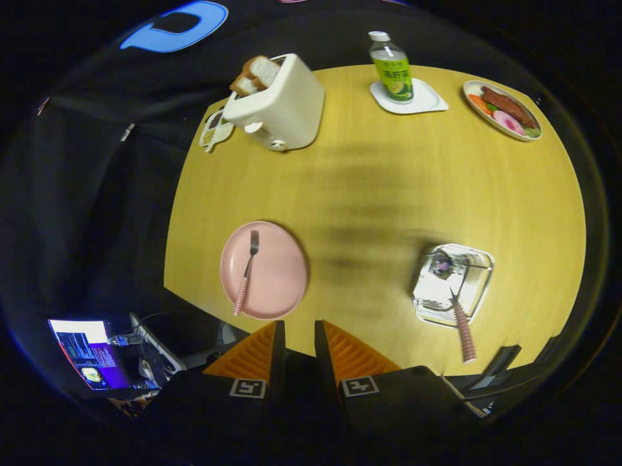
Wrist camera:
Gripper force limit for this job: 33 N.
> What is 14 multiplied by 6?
14 multiplied by 6 is 84.
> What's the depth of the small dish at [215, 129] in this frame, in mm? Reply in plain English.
The small dish at [215, 129] appears at a camera distance of 568 mm.
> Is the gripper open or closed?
It is open.
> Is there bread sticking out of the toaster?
Yes, there is bread sticking out of the top of it.
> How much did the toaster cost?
The photo can't show what the toaster cost, so I can't tell.
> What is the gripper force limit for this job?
The gripper force limit for this job is 33 N.
